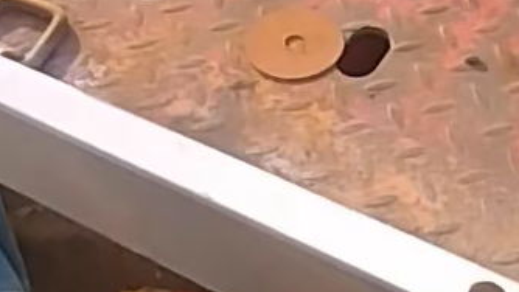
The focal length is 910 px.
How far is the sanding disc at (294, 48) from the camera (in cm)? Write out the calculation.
Edge pixels: (243, 43), (345, 43)
Actual size ≈ 8.0 cm
Apparent size = 345 − 243 = 102 px
Depth = focal length × actual size ÷ apparent size = 910 × 8.0 ÷ 102 = 71.4 cm
